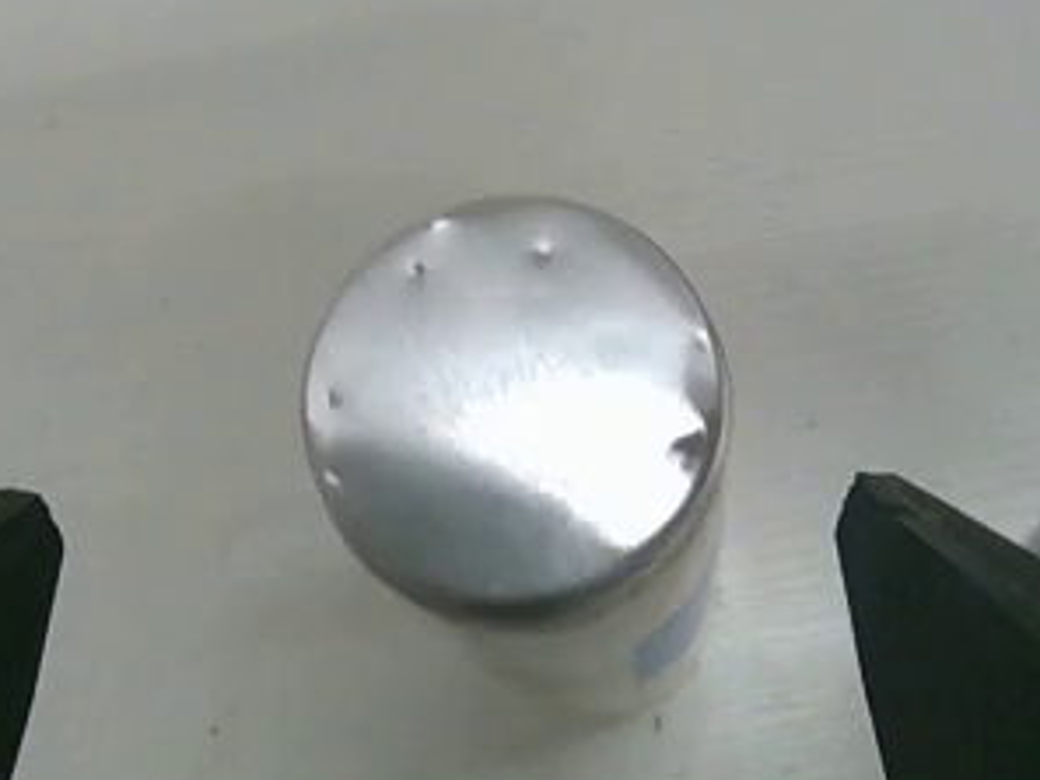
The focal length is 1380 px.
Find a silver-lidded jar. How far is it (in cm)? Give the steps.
Position in the image: (520, 393)
Edge pixels: (307, 431), (722, 470)
Span in pixels = √((722 − 307)² + (470 − 431)²) = 417 px
Physical span ≈ 5.6 cm
Distance = focal length × physical span ÷ span in pixels = 1380 × 5.6 ÷ 417 = 18.5 cm
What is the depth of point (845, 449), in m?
0.327
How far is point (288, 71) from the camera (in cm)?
38.7
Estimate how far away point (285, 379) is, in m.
0.352
